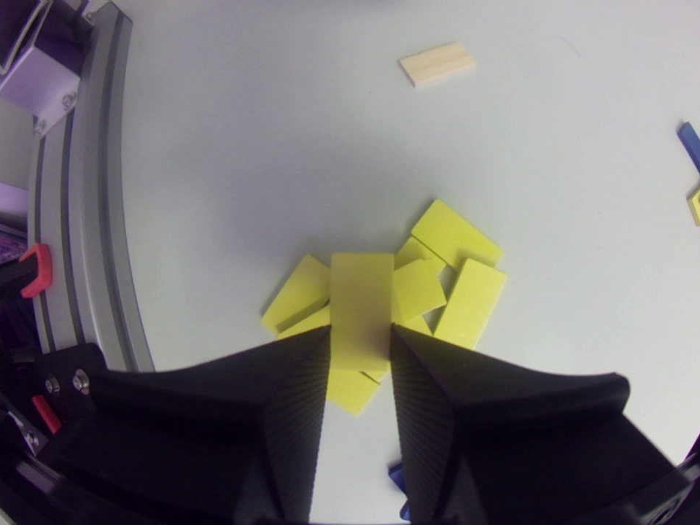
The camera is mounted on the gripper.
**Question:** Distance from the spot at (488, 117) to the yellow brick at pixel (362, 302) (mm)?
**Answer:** 118 mm

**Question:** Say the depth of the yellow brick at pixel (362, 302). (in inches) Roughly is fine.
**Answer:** 5 in

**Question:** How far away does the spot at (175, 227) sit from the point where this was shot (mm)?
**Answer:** 173 mm

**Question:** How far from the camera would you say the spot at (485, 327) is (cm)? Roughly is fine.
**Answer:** 15 cm

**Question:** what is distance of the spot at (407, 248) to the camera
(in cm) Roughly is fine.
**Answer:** 15 cm

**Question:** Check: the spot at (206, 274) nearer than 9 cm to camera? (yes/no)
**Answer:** no

